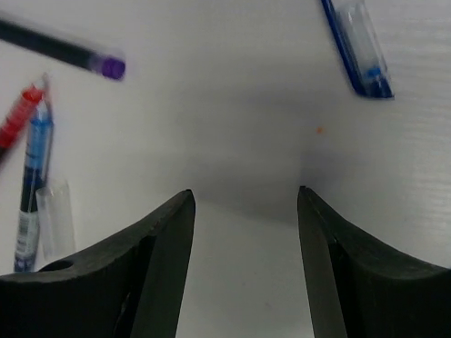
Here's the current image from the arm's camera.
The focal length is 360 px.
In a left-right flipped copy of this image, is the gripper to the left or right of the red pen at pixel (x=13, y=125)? Left.
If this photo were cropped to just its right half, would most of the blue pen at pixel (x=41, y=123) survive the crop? No.
